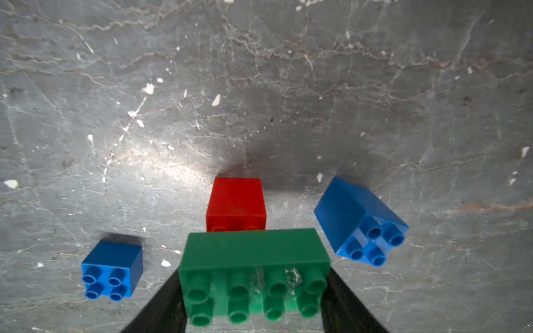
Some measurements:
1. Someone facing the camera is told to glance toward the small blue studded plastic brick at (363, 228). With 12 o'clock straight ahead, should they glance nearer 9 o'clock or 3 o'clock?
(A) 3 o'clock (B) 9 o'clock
B
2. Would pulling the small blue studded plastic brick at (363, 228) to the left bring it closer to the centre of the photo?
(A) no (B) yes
B
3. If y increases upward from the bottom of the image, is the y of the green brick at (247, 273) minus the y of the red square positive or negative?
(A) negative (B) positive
A
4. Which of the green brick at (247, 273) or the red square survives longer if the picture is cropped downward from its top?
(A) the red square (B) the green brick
B
